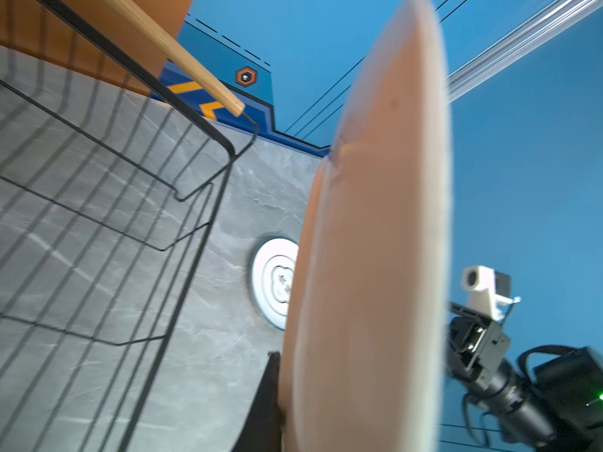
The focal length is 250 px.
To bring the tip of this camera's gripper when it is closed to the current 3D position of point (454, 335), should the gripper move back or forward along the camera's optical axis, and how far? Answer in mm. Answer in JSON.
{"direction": "forward", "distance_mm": 194}

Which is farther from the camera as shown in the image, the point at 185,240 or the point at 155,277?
the point at 185,240

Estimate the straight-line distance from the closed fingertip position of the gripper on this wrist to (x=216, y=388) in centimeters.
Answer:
34.9

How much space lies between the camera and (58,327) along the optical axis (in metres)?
0.275

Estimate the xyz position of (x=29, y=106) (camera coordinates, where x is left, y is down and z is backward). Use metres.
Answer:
(0.354, -0.146, -0.319)

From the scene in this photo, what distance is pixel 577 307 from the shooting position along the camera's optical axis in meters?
0.525

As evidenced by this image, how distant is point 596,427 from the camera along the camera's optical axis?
10.14 inches

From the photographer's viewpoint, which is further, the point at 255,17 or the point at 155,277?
the point at 255,17

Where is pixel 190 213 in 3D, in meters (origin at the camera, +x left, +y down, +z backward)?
(0.192, -0.020, -0.433)

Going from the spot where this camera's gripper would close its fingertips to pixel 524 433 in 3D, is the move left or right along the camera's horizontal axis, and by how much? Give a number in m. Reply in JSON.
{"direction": "right", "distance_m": 0.250}

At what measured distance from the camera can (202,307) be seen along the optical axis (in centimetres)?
39.5

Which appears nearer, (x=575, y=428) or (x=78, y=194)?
(x=575, y=428)

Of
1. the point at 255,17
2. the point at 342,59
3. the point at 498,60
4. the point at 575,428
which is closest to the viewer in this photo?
the point at 575,428

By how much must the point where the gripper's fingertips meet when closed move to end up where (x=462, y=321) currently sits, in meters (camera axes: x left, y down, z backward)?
(-0.185, 0.052, -0.198)

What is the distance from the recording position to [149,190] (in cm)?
39.4

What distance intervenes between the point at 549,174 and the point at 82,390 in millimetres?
864

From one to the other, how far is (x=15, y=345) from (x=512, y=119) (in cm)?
91.9

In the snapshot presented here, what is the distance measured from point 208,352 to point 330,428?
0.375 meters

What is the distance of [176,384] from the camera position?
337 mm

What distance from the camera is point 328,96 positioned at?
2.001ft

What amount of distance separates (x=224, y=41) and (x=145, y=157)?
0.225 metres

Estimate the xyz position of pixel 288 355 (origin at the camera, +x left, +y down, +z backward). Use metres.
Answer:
(0.004, 0.040, -0.083)

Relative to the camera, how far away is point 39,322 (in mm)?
265

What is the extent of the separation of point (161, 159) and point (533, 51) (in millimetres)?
816

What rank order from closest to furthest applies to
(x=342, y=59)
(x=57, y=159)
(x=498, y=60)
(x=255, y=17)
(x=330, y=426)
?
(x=330, y=426), (x=57, y=159), (x=255, y=17), (x=342, y=59), (x=498, y=60)

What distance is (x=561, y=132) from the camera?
542 mm

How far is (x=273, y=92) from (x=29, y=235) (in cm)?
46.3
